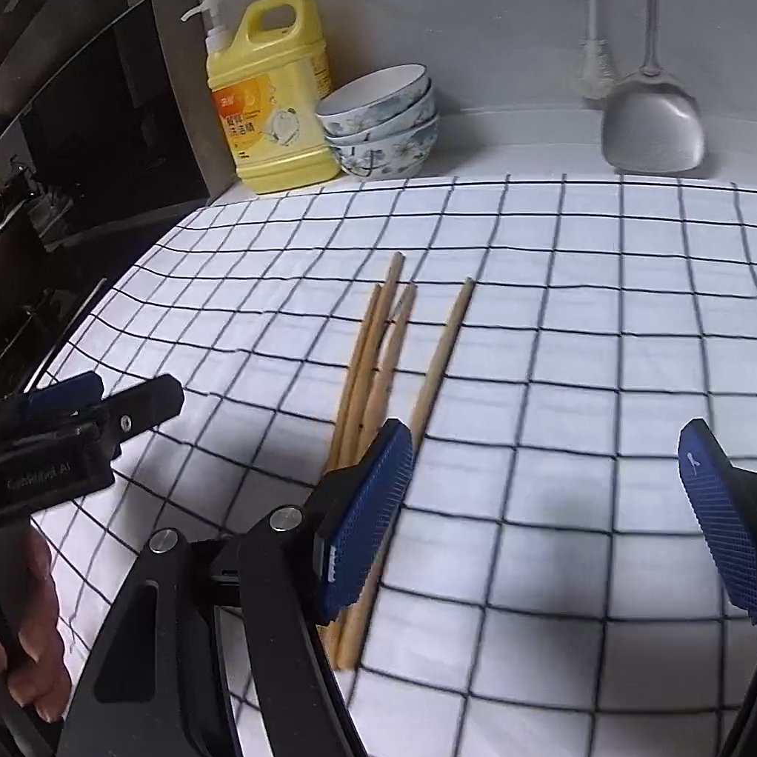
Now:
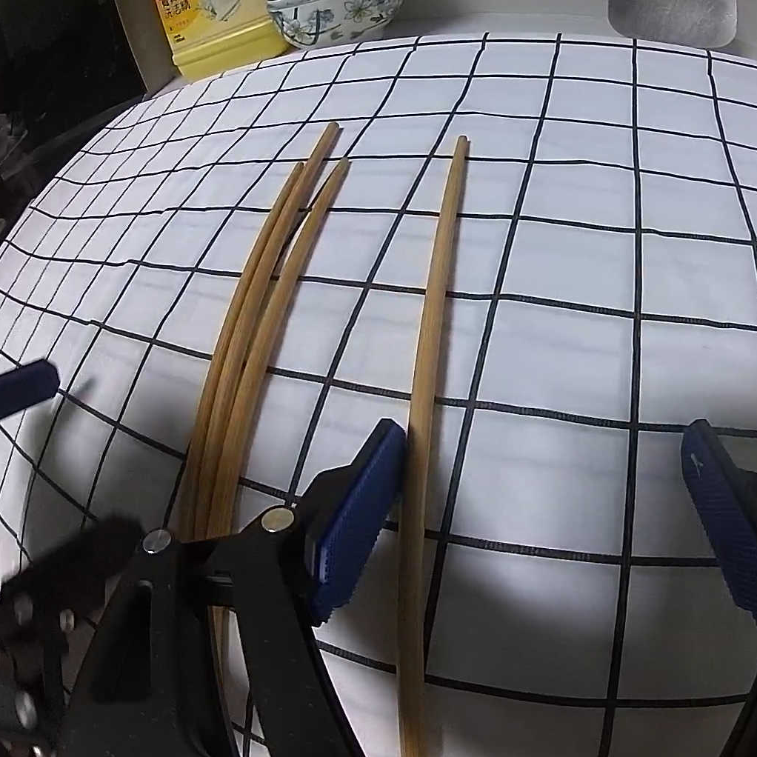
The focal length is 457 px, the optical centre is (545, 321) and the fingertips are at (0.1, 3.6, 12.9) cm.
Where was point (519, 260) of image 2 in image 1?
[541, 359]
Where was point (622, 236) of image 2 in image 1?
[609, 339]
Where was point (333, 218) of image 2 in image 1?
[411, 328]
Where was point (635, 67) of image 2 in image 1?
[622, 201]
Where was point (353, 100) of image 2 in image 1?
[410, 232]
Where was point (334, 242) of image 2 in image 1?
[413, 346]
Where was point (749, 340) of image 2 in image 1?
[695, 401]
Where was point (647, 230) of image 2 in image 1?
[626, 334]
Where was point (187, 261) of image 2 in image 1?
[296, 354]
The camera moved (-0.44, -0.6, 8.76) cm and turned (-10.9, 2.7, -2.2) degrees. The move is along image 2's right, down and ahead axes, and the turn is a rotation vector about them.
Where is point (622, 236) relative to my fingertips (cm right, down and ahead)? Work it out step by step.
Match in image 1: (609, 339)
Lens distortion: small
With the camera's turn undone = (609, 339) rotated by (10.9, -2.7, 2.2) degrees = (589, 254)
Shift in x = 589 - 622 = -33 px
Pixels from centre = 589 - 545 = 44 px
Depth = (focal length * move right - pixels from centre * move ahead) / shift = (457 * (-0.44) - 44 * 8.76) / (-33) = (-201.08 - 385.44) / (-33) = -586.52 / (-33) = 17.8 cm
Right of the camera = (x - centre x) * depth / focal length = (622 - 545) * 17.8 / 457 = 3.0 cm
Down from the camera = (y - centre y) * depth / focal length = (236 - 321) * 17.8 / 457 = -3.3 cm
Offset = (right, down, depth) - fingertips = (3.0, -3.3, 17.8) - (0.1, 3.6, 12.9) = (2.9, -6.9, 4.9) cm
Between the fingers? no
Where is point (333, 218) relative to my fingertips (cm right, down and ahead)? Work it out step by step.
Match in image 1: (411, 328)
Lens distortion: too large to triangulate
Estimated depth ≈ 17.5 cm
Right of the camera ≈ -9.0 cm
Down from the camera ≈ -4.4 cm
Offset = (right, down, depth) - fingertips = (-9.0, -4.4, 17.5) - (0.1, 3.6, 12.9) = (-9.1, -8.0, 4.6) cm
Between the fingers? no
